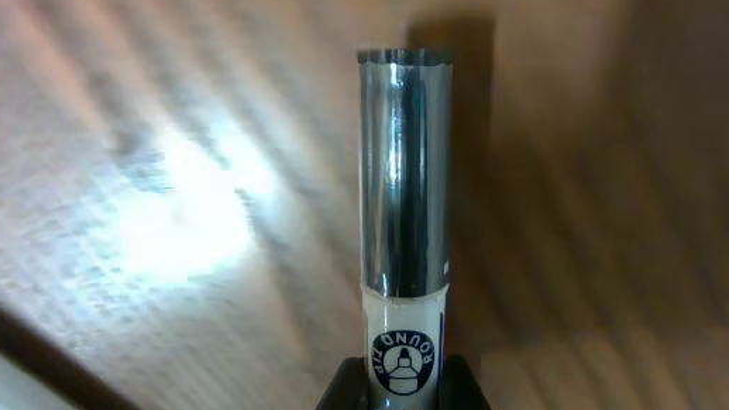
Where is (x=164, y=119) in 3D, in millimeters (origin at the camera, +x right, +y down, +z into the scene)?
(-39, -17, 92)

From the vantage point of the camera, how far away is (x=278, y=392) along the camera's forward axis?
110mm

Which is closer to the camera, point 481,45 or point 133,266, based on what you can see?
point 481,45

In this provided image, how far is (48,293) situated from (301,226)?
0.061 metres

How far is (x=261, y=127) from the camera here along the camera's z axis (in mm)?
90

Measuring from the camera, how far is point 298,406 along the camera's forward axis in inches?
4.35

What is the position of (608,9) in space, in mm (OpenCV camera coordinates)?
(43, -34, 78)

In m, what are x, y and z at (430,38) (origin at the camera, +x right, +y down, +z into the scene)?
(0.012, -0.030, 0.082)

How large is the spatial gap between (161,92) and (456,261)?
67mm

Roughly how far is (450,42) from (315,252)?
4.9cm

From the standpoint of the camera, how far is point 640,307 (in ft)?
0.307

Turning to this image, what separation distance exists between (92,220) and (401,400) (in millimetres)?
74

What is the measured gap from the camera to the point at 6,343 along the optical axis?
112mm

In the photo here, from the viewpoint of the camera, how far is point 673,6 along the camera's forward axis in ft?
0.251

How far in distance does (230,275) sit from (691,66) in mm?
99

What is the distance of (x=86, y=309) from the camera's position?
10.7cm

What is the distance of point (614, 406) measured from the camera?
4.01 inches

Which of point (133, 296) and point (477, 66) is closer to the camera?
point (477, 66)

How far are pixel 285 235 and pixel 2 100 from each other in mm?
61

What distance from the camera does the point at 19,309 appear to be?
0.109m
